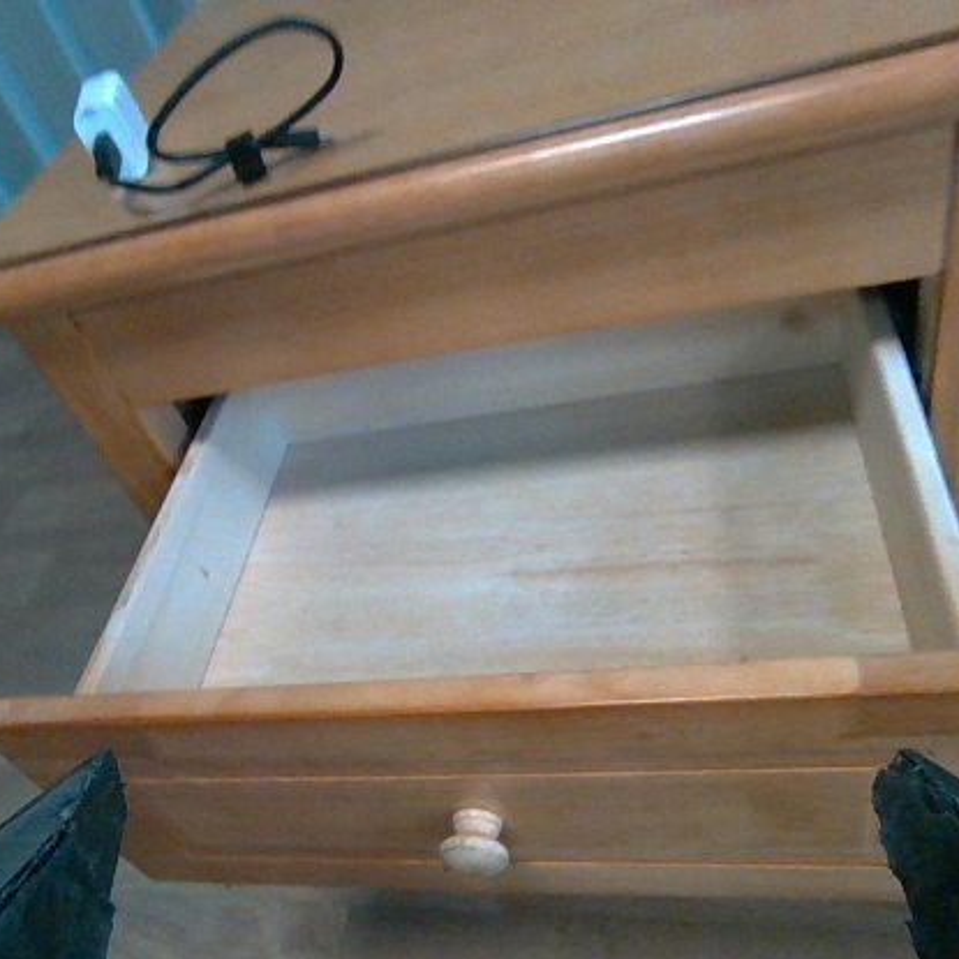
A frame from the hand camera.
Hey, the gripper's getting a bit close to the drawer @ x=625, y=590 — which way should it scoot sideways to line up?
right
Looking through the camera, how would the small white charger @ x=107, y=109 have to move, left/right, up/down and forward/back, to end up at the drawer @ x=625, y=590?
right 9.3 in, down 8.5 in and forward 1.0 in
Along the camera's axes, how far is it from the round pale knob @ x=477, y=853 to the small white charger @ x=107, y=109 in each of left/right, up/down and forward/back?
left 6.2 in, up 12.0 in and forward 3.4 in
